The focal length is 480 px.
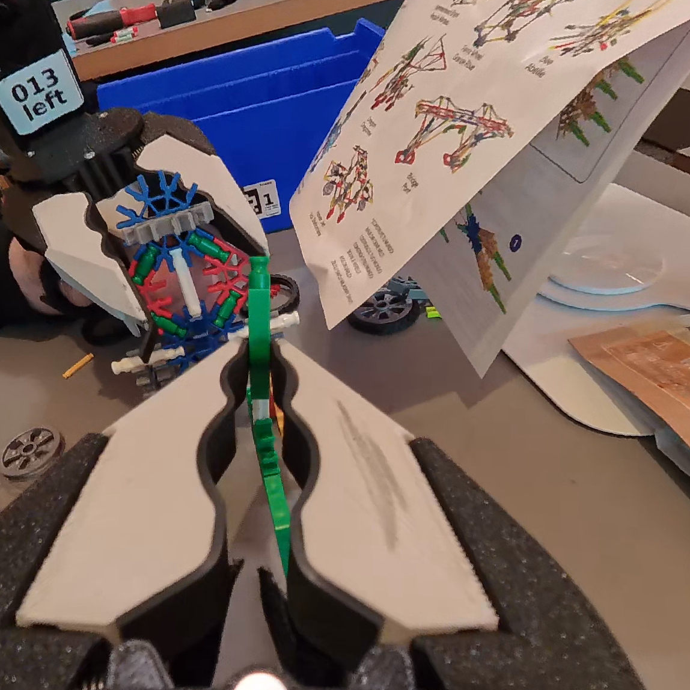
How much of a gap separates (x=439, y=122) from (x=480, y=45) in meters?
0.031

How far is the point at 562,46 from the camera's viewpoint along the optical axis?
173 mm

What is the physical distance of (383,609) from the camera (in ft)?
0.209

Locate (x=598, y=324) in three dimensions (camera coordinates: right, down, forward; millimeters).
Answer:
(135, -8, 298)

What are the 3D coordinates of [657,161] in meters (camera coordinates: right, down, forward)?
(0.238, -0.139, 0.451)

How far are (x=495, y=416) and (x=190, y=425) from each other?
0.639 ft

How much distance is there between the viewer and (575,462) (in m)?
0.233

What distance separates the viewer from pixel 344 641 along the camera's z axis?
68 mm

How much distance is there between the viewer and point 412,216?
0.186 meters

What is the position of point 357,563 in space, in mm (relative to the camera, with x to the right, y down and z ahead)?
(1, 33, 69)

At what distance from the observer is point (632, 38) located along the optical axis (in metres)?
0.157

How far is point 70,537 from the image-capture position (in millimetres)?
66

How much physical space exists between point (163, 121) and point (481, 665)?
0.884ft

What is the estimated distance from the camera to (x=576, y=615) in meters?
0.067

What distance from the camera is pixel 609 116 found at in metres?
0.186

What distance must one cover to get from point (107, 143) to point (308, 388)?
0.644 feet
